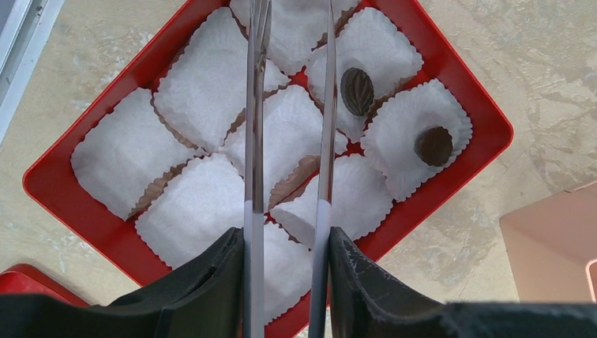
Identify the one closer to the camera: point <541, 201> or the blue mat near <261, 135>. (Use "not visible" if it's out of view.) not visible
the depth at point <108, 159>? 25.5 centimeters
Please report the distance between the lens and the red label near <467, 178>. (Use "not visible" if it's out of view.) not visible
